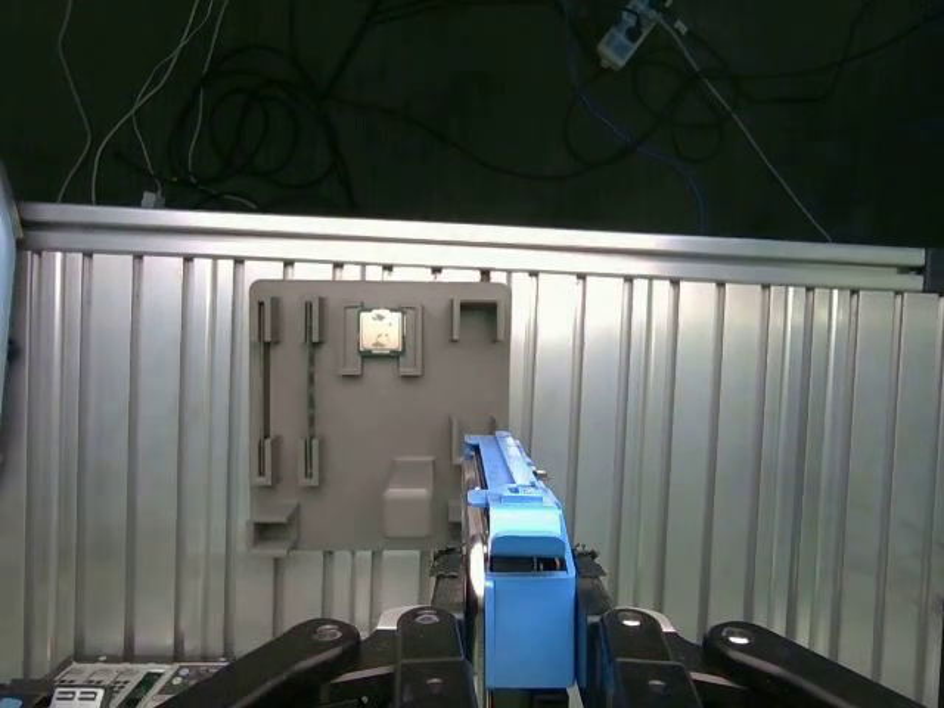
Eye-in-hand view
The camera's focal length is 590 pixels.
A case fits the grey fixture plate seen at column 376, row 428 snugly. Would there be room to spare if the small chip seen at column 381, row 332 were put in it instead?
yes

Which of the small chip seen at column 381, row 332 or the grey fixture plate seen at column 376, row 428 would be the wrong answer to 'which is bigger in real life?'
the small chip

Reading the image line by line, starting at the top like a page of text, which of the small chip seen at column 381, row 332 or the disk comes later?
the disk

